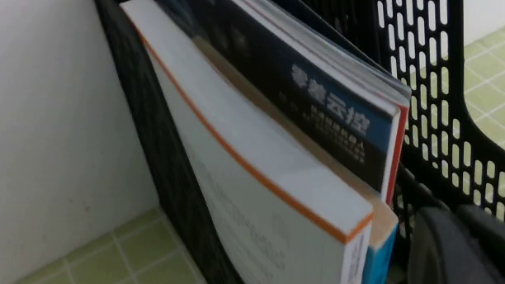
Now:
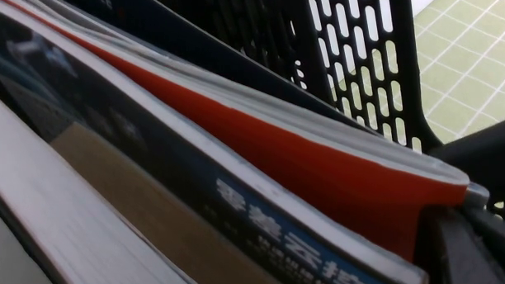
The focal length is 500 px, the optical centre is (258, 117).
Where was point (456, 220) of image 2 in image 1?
on the gripper
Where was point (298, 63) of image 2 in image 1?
[358, 32]
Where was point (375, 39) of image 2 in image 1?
[433, 29]
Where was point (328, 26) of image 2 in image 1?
[398, 14]
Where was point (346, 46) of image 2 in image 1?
[409, 33]
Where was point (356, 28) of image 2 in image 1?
[419, 18]
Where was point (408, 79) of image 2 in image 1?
[455, 65]
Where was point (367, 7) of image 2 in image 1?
[430, 2]
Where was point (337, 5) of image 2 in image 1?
out of view
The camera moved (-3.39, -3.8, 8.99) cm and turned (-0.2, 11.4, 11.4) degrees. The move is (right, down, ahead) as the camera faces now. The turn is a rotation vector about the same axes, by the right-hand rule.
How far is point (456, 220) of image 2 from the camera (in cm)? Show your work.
Same point in image 1: it moves with the camera, so can't triangulate
Depth by eye ≈ 10.4 cm
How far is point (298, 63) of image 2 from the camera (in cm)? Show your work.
Same point in image 1: (358, 32)
Lens distortion: small
Without the rotation = (358, 32) rotated by (0.2, -11.4, -11.4) degrees = (239, 24)
Parallax in x = 239 − 298 = -59 px
Pixels from centre = 239 − 258 = -19 px
Depth = (focal length × move right − pixels from centre × move ahead) / parallax = (500 × (-3.39) − (-19) × 8.99) / (-59) = (-1695 − (-170.81)) / (-59) = -1524.19 / (-59) = 25.8 cm
